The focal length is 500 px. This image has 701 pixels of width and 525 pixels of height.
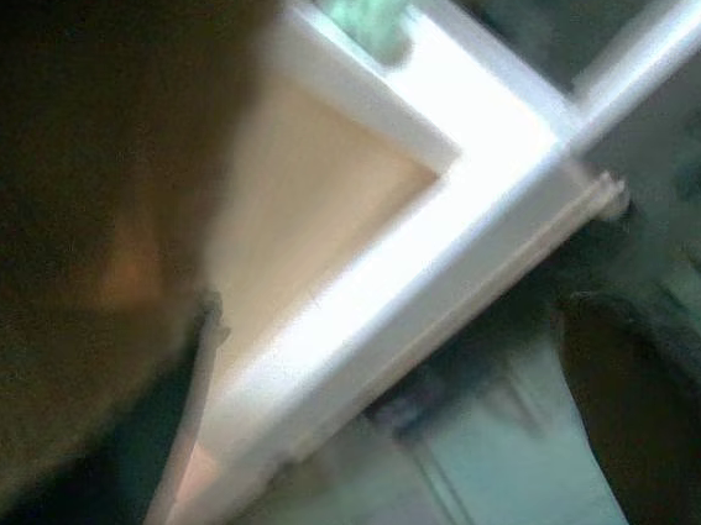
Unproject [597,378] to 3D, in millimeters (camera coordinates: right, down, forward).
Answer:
(43, 20, 85)

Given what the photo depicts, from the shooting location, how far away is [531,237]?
0.560 meters

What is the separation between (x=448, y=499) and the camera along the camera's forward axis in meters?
0.795

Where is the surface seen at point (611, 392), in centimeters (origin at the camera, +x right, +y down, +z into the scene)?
(4.3, 2.2, 8.2)

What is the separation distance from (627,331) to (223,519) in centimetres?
87.5

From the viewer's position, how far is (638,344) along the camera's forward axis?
0.074 meters

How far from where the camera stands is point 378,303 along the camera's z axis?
0.512 meters

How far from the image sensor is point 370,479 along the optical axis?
0.831 m

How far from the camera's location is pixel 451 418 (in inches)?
31.22

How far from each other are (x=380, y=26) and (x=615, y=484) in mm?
455

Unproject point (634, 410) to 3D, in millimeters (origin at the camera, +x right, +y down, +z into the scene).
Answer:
(44, 23, 75)

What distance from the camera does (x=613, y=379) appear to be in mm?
81

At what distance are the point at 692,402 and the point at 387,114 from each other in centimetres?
36.4

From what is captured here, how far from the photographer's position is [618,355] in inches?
3.07

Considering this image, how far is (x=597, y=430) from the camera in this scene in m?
0.086
